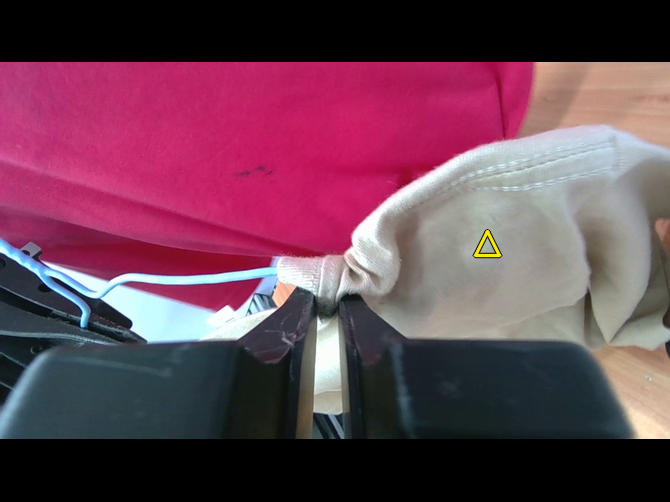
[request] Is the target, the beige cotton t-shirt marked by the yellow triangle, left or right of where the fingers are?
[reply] right
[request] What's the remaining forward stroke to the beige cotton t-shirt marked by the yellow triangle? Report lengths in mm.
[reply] 13
